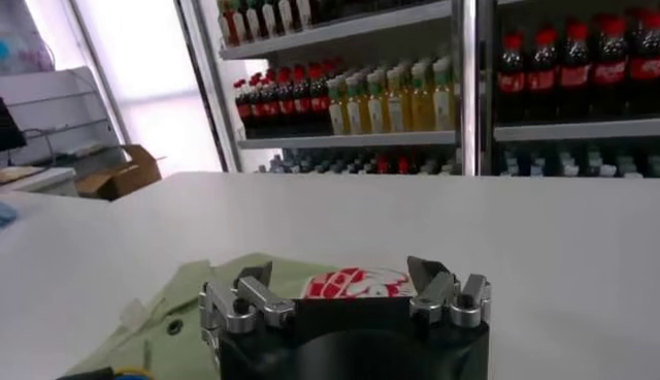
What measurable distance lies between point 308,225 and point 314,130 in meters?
0.821

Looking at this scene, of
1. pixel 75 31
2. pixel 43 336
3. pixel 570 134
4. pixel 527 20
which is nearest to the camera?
pixel 43 336

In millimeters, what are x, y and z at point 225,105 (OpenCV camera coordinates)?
(-714, -580, 2246)

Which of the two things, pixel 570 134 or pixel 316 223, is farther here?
pixel 570 134

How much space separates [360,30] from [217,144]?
72.3 centimetres

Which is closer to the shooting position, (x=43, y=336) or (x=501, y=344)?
(x=501, y=344)

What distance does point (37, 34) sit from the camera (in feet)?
8.990

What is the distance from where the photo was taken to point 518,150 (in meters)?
1.165

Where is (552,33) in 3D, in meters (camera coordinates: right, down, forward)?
(0.563, -0.413, 0.873)

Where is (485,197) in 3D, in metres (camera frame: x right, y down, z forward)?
(0.217, 0.005, 0.487)

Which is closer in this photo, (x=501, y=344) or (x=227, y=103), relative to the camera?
(x=501, y=344)

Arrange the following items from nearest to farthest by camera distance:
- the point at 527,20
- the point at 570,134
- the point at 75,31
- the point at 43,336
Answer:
the point at 43,336 < the point at 570,134 < the point at 527,20 < the point at 75,31

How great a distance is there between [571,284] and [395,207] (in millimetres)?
244

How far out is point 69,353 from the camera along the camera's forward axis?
1.154 ft

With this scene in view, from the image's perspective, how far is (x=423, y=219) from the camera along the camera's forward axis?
467mm

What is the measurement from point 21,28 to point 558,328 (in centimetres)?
381.7

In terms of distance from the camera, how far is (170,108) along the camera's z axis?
2538mm

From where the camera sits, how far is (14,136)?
1.318m

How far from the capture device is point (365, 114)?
116.1 centimetres

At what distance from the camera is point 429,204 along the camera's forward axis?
0.499 meters

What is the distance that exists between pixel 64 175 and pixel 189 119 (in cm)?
141.8

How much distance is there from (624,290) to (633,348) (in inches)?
2.57

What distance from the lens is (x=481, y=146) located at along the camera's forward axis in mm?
995
